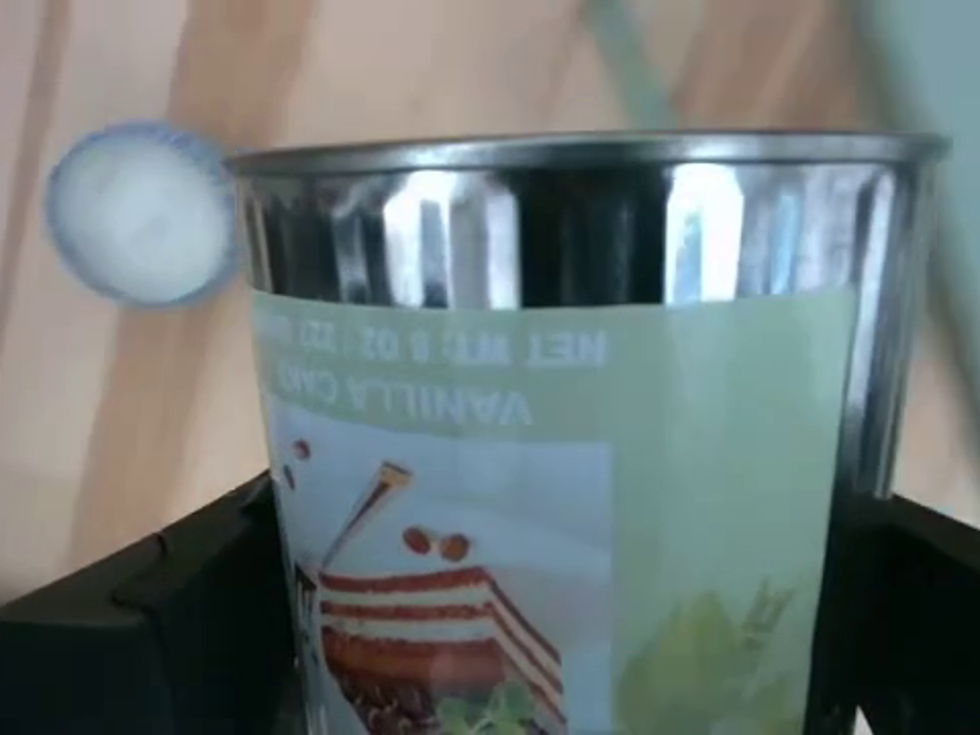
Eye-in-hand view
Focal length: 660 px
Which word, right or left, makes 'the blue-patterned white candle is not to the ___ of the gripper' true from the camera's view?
right
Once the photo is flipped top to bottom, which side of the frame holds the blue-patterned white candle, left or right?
left
